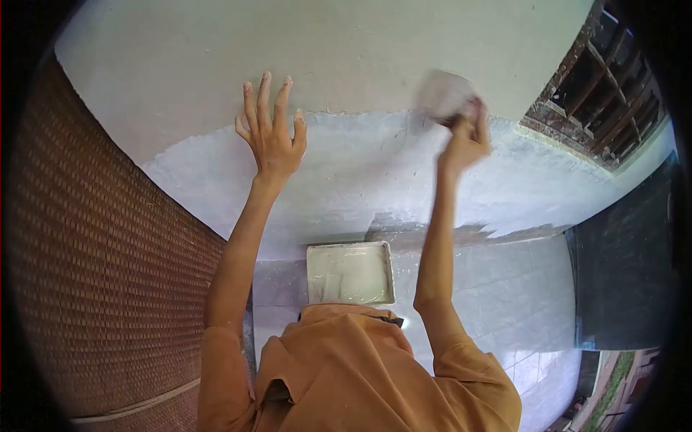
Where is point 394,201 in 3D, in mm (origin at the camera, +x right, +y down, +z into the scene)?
(160, -66, 712)

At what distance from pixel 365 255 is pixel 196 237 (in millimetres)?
769

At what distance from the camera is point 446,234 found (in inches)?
13.17

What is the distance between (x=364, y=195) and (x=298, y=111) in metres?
0.39

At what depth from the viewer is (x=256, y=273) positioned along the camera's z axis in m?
1.31

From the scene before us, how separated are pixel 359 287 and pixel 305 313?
435 millimetres

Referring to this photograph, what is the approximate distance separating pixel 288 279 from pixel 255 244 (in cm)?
113.6

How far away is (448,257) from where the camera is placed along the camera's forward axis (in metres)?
0.34

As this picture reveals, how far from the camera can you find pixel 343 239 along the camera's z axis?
1.13 metres

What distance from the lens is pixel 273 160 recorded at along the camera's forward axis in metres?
0.31

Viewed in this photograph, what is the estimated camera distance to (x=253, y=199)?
315mm

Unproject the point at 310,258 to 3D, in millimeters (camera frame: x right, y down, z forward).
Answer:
(-147, 155, 923)

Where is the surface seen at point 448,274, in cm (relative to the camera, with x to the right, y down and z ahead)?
(17.6, 9.1, 34.3)

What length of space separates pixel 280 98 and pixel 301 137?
0.225 ft

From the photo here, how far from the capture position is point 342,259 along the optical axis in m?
0.95

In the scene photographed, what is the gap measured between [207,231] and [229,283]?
81.0cm

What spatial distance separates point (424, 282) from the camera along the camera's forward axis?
367mm

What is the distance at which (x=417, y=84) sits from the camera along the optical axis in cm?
28.5
